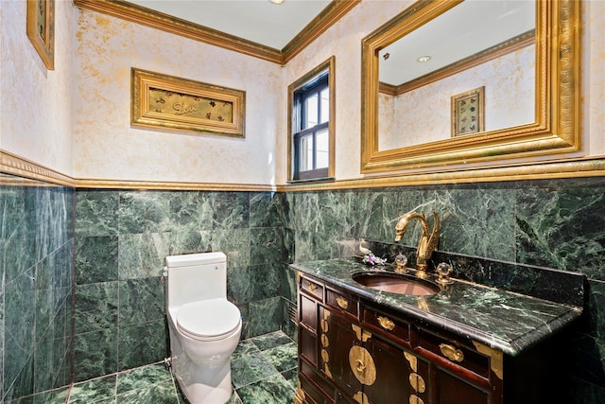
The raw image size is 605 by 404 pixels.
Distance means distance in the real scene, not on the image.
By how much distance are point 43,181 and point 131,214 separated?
3.37 ft

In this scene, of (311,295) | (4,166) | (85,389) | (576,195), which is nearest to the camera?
(4,166)

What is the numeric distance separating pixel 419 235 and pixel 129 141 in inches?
90.1

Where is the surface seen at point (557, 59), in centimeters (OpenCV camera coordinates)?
(97, -55, 111)

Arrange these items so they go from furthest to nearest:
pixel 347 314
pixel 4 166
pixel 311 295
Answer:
pixel 311 295
pixel 347 314
pixel 4 166

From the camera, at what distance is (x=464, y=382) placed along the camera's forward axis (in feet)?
3.09

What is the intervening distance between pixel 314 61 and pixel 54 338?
2640 mm

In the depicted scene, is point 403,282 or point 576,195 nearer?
point 576,195

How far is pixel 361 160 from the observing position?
6.68 feet

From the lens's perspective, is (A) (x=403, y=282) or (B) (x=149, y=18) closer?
(A) (x=403, y=282)

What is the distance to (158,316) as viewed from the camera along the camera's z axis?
2424 mm

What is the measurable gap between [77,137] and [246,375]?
2199mm

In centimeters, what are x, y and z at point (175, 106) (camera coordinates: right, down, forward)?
(-110, -83, 252)

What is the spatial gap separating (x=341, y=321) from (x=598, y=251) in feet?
3.44

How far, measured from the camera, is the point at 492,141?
1.31 metres

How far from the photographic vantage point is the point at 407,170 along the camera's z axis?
5.66 feet

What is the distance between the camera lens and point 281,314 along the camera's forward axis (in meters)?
2.99

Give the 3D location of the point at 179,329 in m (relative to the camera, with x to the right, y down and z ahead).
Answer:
(-0.80, 0.83, 1.88)

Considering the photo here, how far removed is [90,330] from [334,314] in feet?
6.28

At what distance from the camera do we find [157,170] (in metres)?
2.44

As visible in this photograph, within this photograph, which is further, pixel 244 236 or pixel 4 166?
pixel 244 236

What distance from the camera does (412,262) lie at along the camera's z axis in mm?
1679

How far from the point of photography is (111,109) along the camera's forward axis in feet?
7.47
